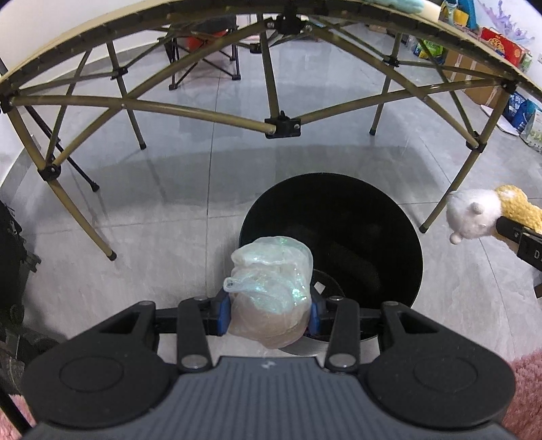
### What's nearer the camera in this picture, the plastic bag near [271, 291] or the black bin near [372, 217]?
plastic bag

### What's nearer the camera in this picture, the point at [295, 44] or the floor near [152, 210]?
floor near [152, 210]

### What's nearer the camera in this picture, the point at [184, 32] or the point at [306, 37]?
point at [184, 32]

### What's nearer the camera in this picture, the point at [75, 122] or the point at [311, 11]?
point at [311, 11]

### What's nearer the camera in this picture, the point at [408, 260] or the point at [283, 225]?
point at [408, 260]

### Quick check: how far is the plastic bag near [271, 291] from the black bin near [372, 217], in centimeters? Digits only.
27

